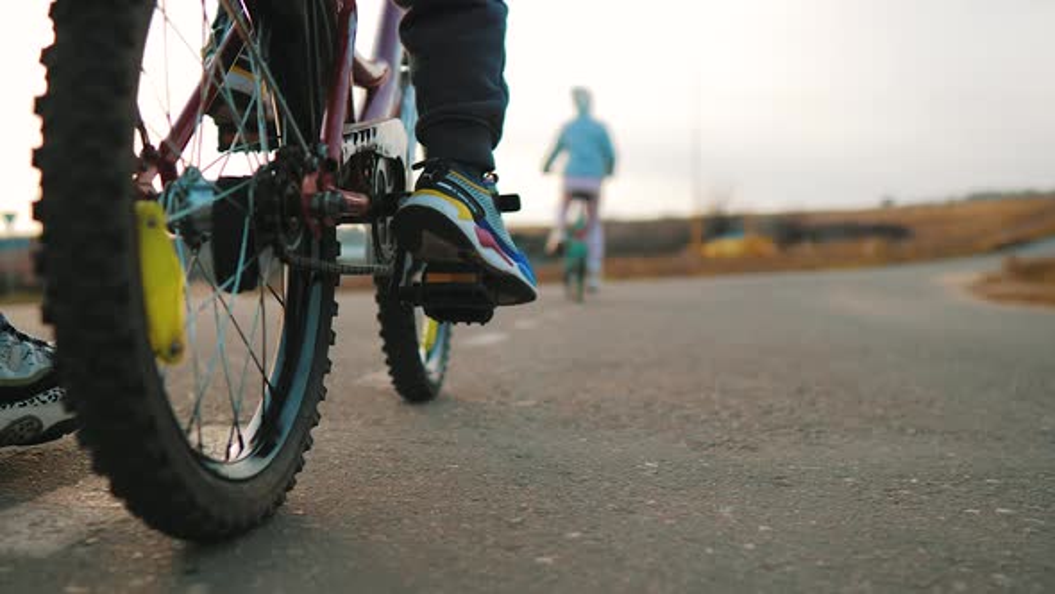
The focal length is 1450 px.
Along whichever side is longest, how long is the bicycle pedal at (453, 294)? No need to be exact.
0.1 metres

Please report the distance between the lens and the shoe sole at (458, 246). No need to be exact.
1.4 metres

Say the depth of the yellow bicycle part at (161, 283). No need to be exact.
1.1 metres

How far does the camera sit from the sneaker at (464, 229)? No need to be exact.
1.4 metres

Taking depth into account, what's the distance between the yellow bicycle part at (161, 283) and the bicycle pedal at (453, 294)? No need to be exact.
0.4 metres

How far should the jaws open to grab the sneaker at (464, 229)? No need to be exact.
0.1 metres

